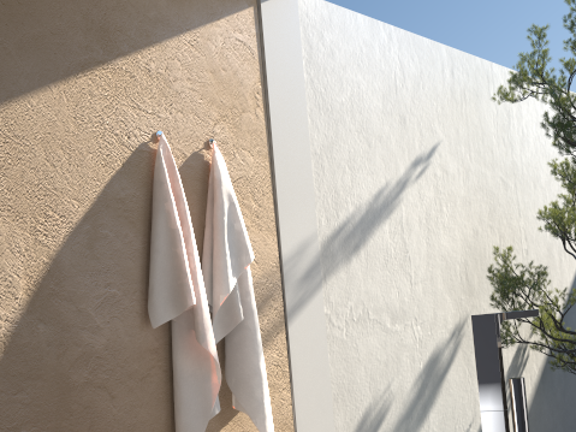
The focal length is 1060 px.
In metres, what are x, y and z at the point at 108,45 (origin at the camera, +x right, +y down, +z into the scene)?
(-0.78, -0.75, 4.86)

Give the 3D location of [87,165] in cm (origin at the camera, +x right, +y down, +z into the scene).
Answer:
(-84, -21, 466)

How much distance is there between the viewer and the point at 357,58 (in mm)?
6533

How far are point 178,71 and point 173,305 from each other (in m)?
1.15

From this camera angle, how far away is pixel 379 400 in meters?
6.23

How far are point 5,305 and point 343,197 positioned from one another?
247 centimetres

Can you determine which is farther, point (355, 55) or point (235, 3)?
point (355, 55)

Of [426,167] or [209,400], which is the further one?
[426,167]

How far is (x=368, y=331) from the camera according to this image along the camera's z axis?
20.4 feet

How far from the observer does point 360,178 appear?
6.38m

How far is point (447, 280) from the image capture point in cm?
709

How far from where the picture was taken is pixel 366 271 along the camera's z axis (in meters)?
6.29

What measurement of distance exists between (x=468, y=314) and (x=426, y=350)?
663mm

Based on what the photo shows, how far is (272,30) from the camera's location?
19.2 feet

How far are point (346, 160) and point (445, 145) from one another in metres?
1.28

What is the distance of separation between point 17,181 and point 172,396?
1209 millimetres

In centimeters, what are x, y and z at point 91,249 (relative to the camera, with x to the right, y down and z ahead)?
(-82, 15, 461)

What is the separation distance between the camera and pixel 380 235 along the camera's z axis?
6478mm

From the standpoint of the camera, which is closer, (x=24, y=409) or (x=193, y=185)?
(x=24, y=409)

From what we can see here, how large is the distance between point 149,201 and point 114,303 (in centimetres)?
52

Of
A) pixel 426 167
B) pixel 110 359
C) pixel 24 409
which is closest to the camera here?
pixel 24 409

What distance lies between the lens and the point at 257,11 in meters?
5.80

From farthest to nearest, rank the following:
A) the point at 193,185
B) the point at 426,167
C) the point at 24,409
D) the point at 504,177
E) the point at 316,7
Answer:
the point at 504,177 > the point at 426,167 > the point at 316,7 > the point at 193,185 > the point at 24,409
